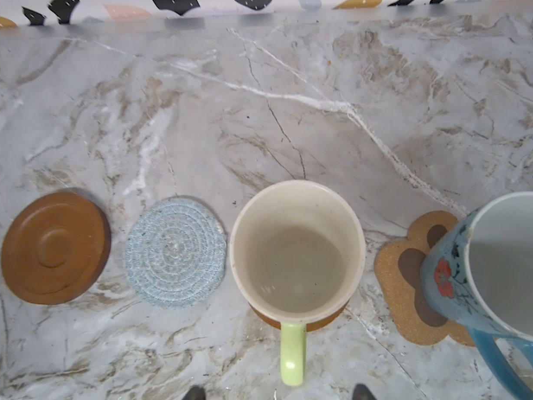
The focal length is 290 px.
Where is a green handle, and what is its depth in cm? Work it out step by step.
Position in the image: (294, 333)
Edges: (292, 385), (293, 324)
Size in pixels = sqrt((293 - 292)^2 + (385 - 324)^2) = 61 px
Real size: about 3.5 cm
Depth = focal length * real size / size in pixels = 290 * 3.5 / 61 = 16.6 cm
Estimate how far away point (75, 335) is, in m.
0.284
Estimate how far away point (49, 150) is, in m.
0.336
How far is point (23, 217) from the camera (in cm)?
30.5
